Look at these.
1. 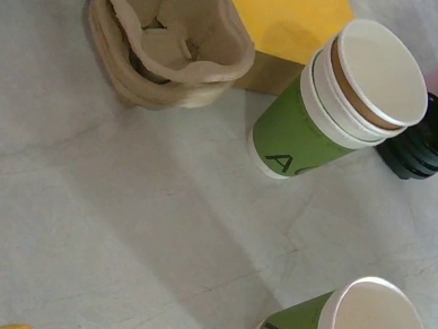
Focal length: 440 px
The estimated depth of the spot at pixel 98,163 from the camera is 337 mm.
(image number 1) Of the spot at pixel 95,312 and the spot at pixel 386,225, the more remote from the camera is the spot at pixel 386,225.
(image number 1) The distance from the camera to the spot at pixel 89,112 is 350 mm.
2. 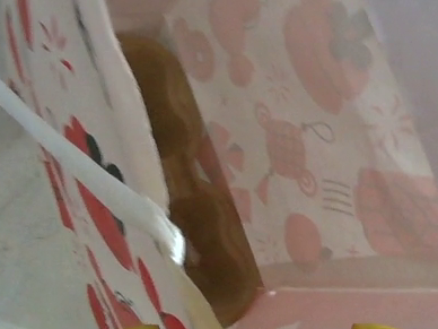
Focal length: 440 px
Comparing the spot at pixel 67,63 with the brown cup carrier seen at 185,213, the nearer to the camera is the spot at pixel 67,63.
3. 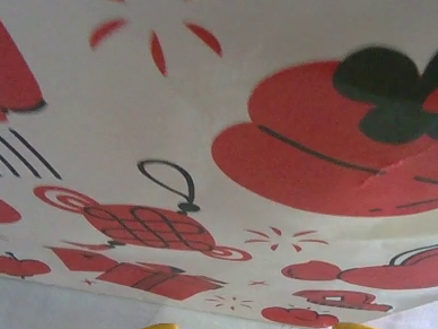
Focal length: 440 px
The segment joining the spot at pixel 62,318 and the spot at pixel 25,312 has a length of 17 mm.
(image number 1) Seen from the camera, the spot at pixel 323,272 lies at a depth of 401 mm.
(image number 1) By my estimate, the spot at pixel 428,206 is 520 mm from the camera.
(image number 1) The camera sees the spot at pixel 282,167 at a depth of 389 mm.
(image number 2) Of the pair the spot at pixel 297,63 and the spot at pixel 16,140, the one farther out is the spot at pixel 16,140.
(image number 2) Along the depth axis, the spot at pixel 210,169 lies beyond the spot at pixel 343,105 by 117 mm.
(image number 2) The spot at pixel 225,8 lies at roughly 271 mm from the camera.
